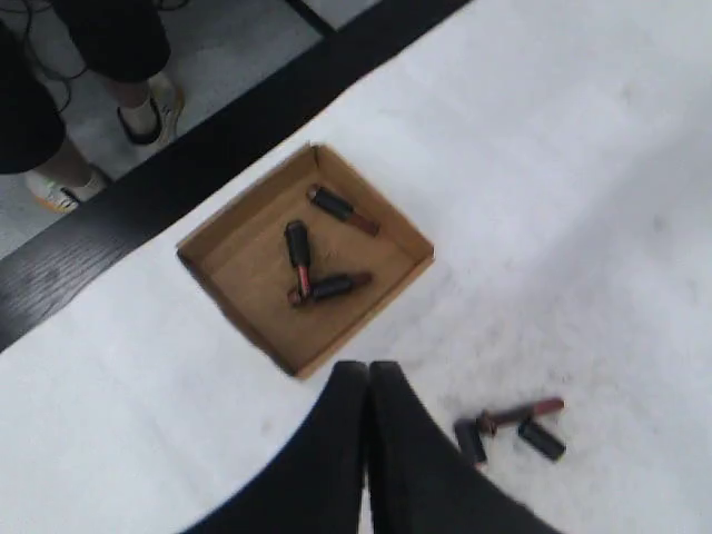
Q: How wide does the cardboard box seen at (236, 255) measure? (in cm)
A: Somewhere near 16.3 centimeters.
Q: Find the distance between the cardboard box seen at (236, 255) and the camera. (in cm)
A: The depth is 47.5 centimeters.
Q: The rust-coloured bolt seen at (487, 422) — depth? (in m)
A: I'd estimate 0.437 meters.
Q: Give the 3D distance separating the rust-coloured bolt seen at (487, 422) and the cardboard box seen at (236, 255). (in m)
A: Straight line: 0.249 meters.
